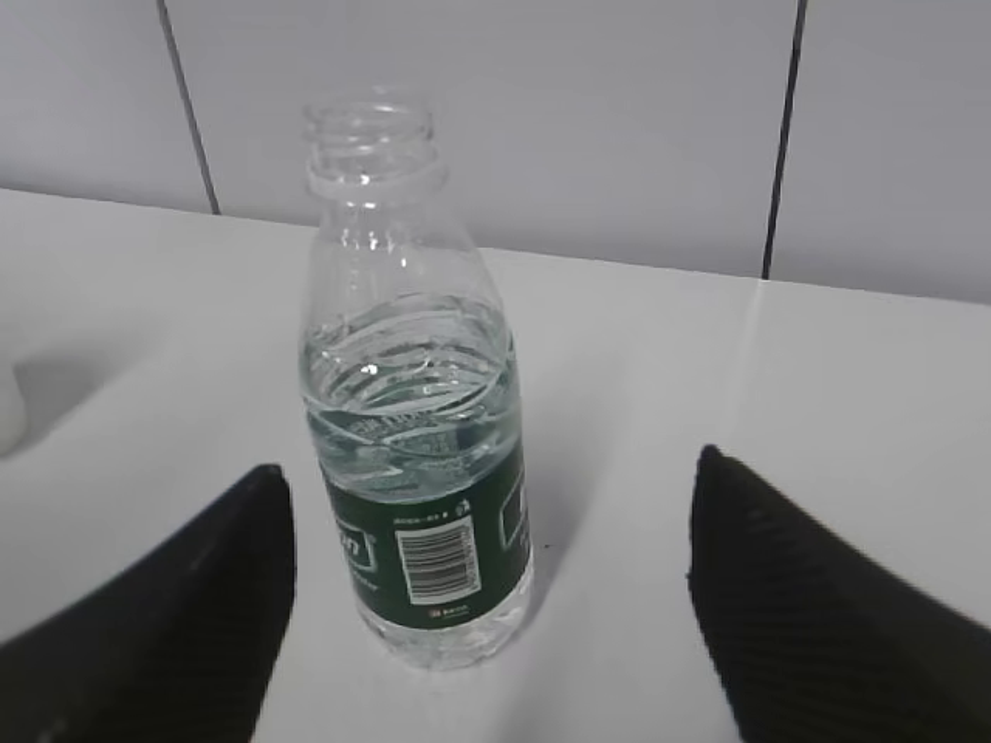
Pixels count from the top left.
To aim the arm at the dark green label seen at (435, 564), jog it one centimetre left and seven centimetres down.
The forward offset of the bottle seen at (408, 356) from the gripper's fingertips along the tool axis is eight centimetres.
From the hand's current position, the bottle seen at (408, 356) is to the left.
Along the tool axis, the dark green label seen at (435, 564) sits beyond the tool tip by seven centimetres.
